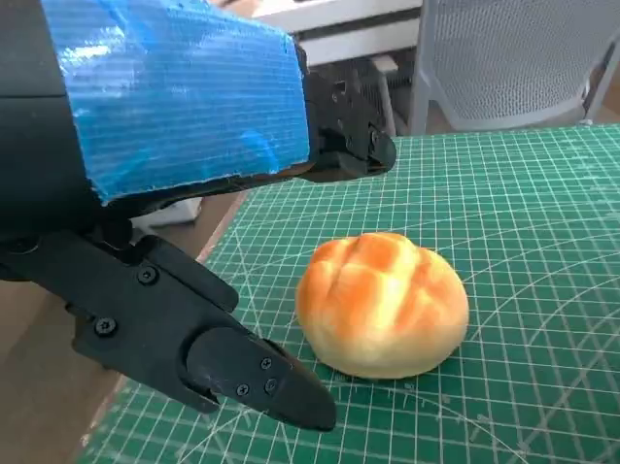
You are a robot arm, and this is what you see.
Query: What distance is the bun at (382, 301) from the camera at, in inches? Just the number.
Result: 6
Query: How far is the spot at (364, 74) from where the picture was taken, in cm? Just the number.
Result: 98
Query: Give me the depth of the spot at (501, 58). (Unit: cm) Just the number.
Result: 78
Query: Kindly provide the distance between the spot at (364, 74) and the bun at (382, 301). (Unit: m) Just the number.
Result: 0.95
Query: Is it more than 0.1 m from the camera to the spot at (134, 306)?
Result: no
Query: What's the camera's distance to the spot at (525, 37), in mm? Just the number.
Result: 757
